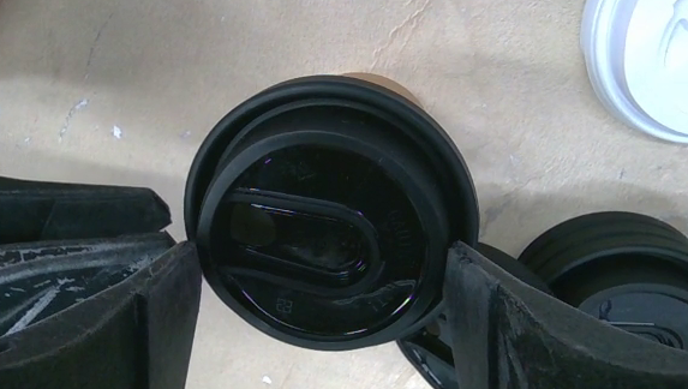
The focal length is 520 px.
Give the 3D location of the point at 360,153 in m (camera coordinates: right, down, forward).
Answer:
(0.004, -0.011, 0.134)

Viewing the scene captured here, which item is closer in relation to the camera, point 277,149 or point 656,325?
point 277,149

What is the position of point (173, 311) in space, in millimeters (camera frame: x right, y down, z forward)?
(-40, 27, 120)

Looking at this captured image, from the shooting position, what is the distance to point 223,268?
147mm

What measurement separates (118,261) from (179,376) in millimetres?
39

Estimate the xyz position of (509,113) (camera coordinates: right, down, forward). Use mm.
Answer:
(71, -35, 227)

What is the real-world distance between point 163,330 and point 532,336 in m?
0.08

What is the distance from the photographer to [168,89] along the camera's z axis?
0.25 metres

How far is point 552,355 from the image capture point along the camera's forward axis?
0.08m

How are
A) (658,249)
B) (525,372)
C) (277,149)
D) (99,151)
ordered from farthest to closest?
1. (99,151)
2. (658,249)
3. (277,149)
4. (525,372)

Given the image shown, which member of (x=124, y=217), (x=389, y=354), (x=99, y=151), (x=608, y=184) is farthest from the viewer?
(x=389, y=354)

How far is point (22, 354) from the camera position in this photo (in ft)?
0.23

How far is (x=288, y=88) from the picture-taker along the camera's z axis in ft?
0.47

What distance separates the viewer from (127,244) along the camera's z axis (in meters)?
0.15

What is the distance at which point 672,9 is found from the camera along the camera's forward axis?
181mm

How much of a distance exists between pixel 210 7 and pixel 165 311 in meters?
0.16

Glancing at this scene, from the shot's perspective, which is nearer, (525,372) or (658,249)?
(525,372)

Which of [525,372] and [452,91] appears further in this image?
[452,91]

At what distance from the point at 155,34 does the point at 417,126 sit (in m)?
0.15

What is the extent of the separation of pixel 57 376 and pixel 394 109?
10.0 centimetres

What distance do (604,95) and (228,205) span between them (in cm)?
15.6

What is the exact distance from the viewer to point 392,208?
0.456 ft

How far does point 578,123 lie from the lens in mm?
225
